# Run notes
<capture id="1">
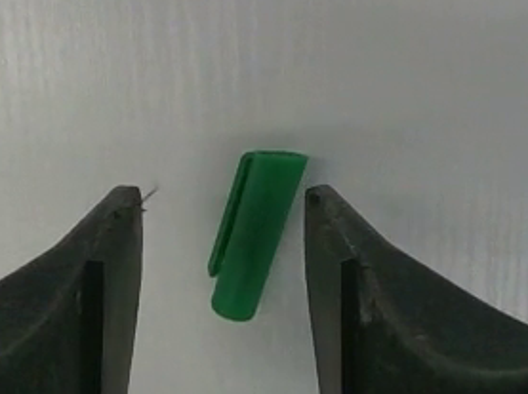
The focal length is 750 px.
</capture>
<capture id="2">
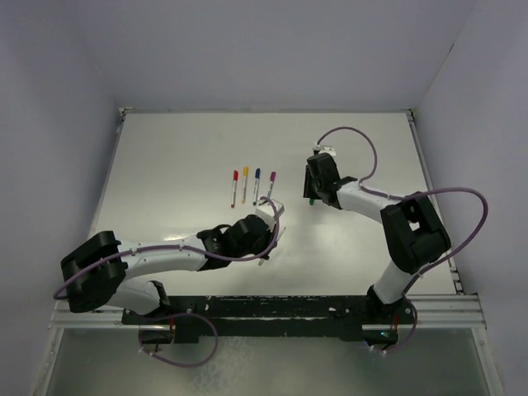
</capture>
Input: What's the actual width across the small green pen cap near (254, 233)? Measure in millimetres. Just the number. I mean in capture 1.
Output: 14
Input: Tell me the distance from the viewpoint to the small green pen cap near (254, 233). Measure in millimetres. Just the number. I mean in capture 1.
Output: 171
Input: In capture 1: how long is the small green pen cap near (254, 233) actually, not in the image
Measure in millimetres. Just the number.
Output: 42
